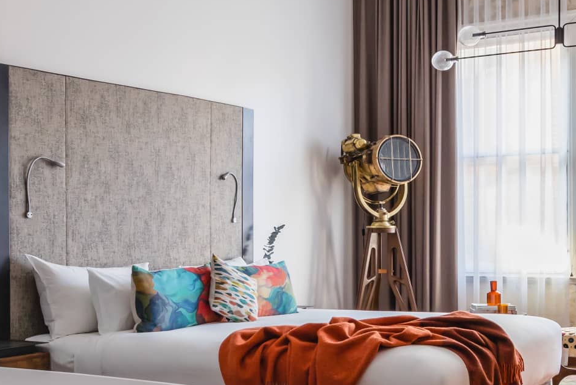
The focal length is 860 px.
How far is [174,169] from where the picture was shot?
197 inches

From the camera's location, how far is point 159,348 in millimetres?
3632

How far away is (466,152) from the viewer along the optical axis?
22.2 ft

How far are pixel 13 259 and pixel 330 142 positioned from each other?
3349 mm

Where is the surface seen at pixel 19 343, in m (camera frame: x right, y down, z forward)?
(-1.21, 0.68, 3.86)

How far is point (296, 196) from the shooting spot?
6.36 m

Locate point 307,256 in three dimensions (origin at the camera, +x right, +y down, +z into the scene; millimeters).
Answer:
(150, 484, 6476)

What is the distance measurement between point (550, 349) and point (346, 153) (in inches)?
110

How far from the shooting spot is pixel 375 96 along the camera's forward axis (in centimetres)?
716

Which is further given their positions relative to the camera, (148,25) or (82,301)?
(148,25)

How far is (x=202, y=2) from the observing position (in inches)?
214

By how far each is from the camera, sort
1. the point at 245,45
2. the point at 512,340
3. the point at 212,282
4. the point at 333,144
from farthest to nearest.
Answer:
the point at 333,144, the point at 245,45, the point at 212,282, the point at 512,340

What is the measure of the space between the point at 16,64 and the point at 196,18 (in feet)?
4.86

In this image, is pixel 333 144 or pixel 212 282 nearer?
pixel 212 282

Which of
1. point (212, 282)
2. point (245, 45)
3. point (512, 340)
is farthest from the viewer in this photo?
point (245, 45)

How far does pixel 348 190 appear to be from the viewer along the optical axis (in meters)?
7.12

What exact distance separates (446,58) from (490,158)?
153 centimetres

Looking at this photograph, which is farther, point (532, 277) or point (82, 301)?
point (532, 277)

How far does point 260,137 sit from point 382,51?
5.45 ft

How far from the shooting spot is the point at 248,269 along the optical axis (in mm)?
4739

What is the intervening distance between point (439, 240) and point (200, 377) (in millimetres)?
3623

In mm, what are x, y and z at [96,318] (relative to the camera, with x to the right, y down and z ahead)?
(-919, 607, 4128)

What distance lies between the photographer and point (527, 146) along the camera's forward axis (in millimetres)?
6516
